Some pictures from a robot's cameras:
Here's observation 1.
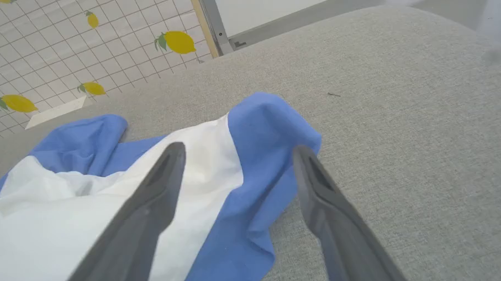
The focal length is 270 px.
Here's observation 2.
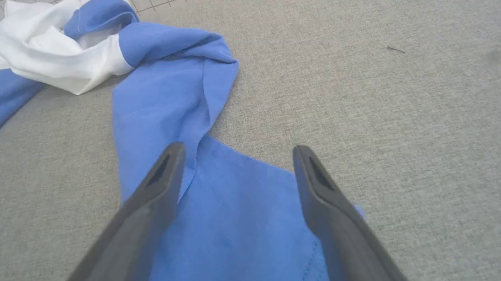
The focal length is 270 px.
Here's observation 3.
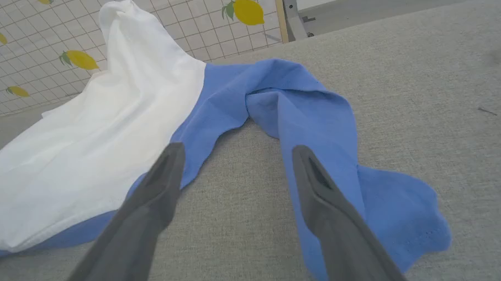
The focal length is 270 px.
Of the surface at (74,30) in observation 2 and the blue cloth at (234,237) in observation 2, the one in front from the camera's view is the blue cloth at (234,237) in observation 2.
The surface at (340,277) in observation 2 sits 2.7 inches from the camera.
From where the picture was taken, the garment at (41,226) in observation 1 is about 6.2 inches away.
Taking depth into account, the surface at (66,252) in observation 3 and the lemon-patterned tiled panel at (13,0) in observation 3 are 35.8 inches apart.
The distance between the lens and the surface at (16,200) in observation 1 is 6.9 inches.
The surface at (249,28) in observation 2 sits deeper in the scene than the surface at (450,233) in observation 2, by 4.3 inches.
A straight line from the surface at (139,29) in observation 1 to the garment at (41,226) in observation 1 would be 30.7 inches long.
